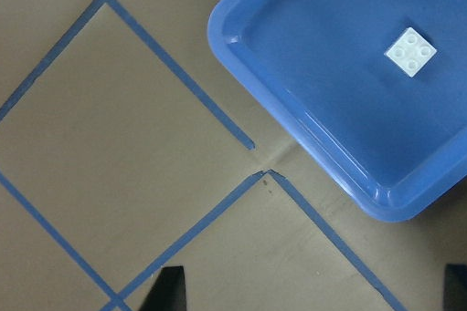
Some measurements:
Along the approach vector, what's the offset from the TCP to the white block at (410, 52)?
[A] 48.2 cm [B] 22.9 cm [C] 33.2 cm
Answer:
[B] 22.9 cm
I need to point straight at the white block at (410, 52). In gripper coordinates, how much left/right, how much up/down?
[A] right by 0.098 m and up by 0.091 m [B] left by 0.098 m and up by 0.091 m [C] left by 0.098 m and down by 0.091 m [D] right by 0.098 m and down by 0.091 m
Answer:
[A] right by 0.098 m and up by 0.091 m
